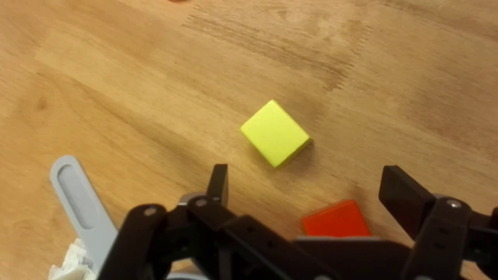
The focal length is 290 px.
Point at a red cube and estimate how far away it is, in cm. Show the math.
Pixel: (336, 219)
Edge pixels: (301, 220), (363, 217)
Size in the image = √((363 − 301)² + (220 − 217)²) = 62 px
Physical size ≈ 3.6 cm
Distance from the camera = focal length × physical size ÷ size in the image = 290 × 3.6 ÷ 62 = 16.8 cm
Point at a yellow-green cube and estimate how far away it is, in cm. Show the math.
Pixel: (276, 133)
Edge pixels: (256, 112), (294, 154)
Size in the image = √((294 − 256)² + (154 − 112)²) = 57 px
Physical size ≈ 3.5 cm
Distance from the camera = focal length × physical size ÷ size in the image = 290 × 3.5 ÷ 57 = 17.8 cm
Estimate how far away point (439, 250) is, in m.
0.081
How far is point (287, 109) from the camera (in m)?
0.204
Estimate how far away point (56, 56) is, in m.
0.244
